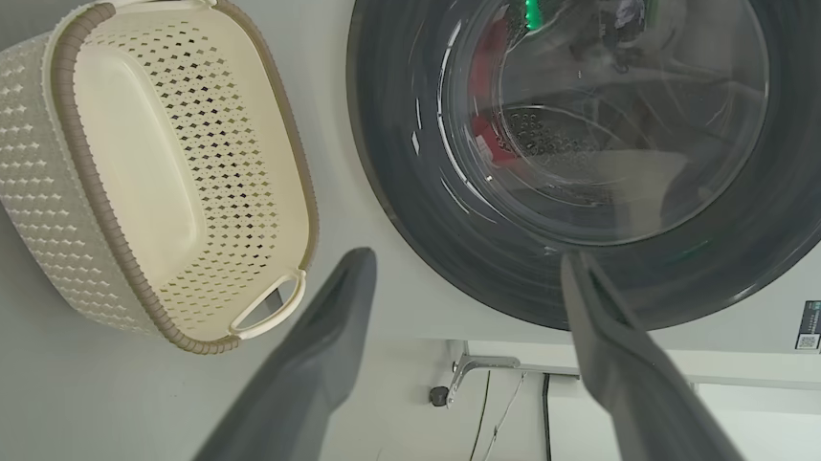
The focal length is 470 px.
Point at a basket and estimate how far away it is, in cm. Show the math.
Pixel: (128, 117)
Endpoints: (26, 243), (289, 111)
Span in the image = √((289 - 26)² + (243 - 111)²) = 294 px
Physical span ≈ 24.9 cm
Distance from the camera = focal length × physical span / span in the image = 470 × 24.9 / 294 = 39.8 cm
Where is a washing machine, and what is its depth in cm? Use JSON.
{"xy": [655, 59], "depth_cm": 46.8}
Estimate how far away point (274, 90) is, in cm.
48.0
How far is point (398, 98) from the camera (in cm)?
48.2
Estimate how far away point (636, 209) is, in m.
0.510
